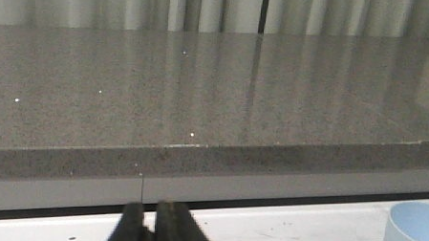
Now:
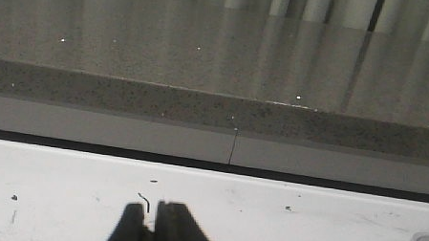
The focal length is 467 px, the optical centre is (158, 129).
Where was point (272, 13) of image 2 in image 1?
[170, 29]
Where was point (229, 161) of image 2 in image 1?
[141, 199]
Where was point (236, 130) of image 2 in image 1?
[141, 175]
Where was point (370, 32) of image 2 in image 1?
[260, 34]
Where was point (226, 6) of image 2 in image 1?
[126, 28]
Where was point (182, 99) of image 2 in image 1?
[86, 157]
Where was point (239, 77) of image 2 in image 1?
[138, 122]
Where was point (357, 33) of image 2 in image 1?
[249, 39]
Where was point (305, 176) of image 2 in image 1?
[210, 201]
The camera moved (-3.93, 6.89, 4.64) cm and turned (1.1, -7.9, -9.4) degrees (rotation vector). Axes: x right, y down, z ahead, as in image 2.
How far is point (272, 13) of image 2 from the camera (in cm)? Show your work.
Same point in image 1: (170, 29)
Lens distortion: small
Without the rotation = (170, 29) rotated by (-1.1, 7.9, 9.4) degrees = (250, 45)
Parallax in y = 45 - 13 = 32 px
Pixels from centre = 45 - 129 = -84 px
Depth = (focal length · move down - pixels from centre · move ahead) / parallax = (467 · 6.89 - (-84) · 4.64) / 32 = (3217.63 - (-389.76)) / 32 = 3607.39 / 32 = 112.7 cm
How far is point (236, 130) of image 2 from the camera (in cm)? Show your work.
Same point in image 1: (141, 175)
Lens distortion: small
Without the rotation = (141, 175) rotated by (-1.1, 7.9, 9.4) degrees = (197, 186)
Parallax in y = 186 - 130 = 56 px
Pixels from centre = 186 - 129 = 57 px
Depth = (focal length · move down - pixels from centre · move ahead) / parallax = (467 · 6.89 - 57 · 4.64) / 56 = (3217.63 - 264.48) / 56 = 2953.15 / 56 = 52.7 cm
